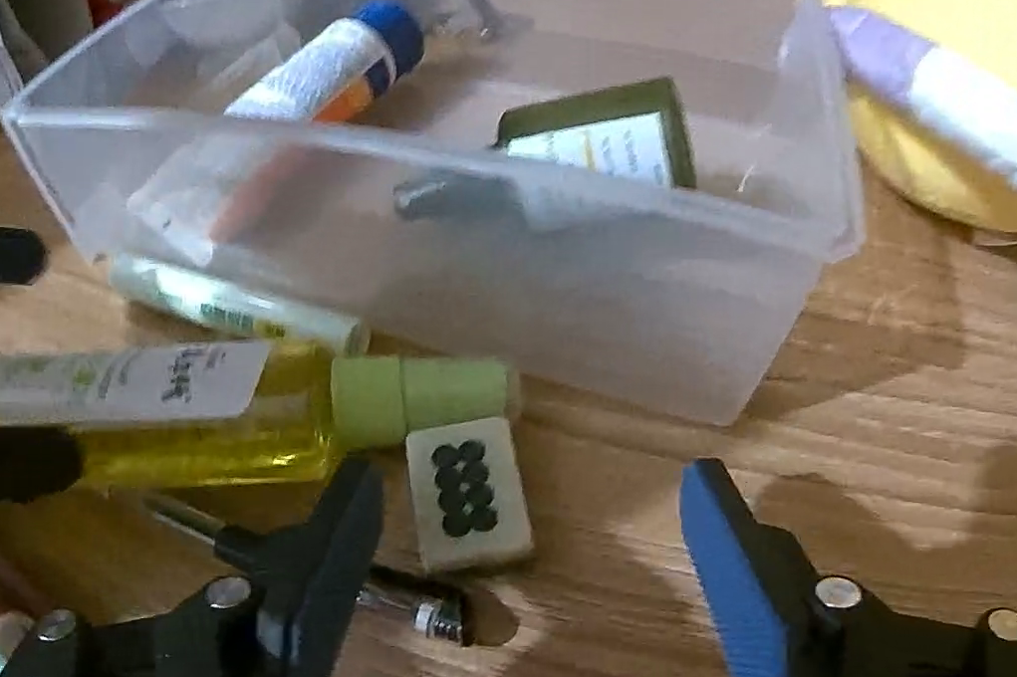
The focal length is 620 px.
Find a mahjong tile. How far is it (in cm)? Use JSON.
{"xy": [469, 491], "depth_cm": 13.2}
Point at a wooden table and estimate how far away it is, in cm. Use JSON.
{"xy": [987, 506], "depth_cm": 13.4}
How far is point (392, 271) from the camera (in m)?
0.148
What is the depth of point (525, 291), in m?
0.137
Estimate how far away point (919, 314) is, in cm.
17.8
